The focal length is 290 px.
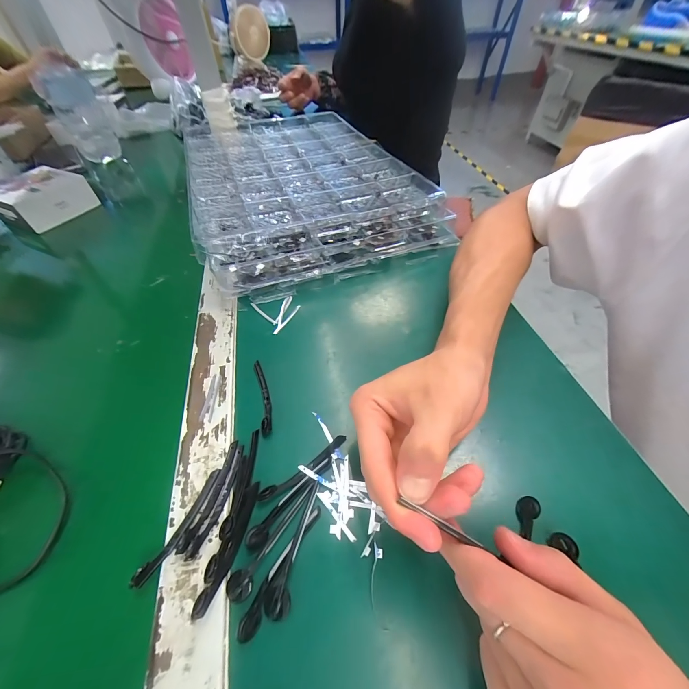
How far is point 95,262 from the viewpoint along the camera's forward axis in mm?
788

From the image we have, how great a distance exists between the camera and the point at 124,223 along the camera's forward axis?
29.30 inches

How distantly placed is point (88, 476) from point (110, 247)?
2.127ft

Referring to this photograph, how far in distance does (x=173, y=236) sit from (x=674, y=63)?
2.435m

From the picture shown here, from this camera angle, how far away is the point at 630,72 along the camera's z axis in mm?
1529

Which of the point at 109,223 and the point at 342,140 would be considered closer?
the point at 342,140

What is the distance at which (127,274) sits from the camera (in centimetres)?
83.8

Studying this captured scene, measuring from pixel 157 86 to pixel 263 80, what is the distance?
0.398 m

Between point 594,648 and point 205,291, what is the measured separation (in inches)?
15.19

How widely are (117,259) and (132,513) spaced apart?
0.680m

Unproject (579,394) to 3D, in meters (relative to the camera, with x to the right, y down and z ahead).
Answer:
(0.207, 0.044, 0.259)

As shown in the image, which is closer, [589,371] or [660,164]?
[660,164]

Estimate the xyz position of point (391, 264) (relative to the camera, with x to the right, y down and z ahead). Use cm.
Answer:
(5.9, -10.0, 36.9)

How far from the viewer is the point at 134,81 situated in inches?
44.12

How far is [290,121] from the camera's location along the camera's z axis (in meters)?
0.602

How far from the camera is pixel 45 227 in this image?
45.2 centimetres

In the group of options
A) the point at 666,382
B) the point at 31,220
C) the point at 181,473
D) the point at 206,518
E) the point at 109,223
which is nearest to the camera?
the point at 206,518

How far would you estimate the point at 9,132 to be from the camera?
1.928 ft

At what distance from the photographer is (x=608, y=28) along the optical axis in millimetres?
1734

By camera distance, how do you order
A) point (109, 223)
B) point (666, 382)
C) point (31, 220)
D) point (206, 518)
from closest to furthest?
point (206, 518) < point (666, 382) < point (31, 220) < point (109, 223)

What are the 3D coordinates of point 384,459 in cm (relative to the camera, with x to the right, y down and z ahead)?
(2.2, 6.3, 16.1)

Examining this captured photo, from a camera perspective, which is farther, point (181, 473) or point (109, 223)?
point (109, 223)

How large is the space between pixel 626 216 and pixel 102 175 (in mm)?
940
